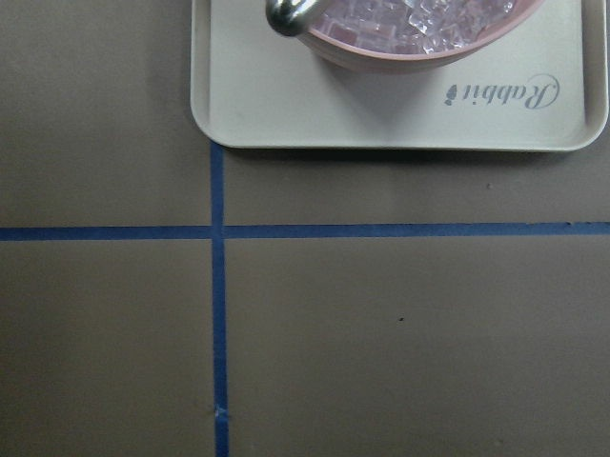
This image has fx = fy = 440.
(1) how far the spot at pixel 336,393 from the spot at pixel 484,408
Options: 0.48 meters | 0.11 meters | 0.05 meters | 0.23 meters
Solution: 0.11 meters
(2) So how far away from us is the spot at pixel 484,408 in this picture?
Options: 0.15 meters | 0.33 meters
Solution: 0.33 meters
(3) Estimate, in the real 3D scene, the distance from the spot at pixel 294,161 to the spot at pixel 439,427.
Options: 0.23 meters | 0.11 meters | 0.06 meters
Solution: 0.23 meters
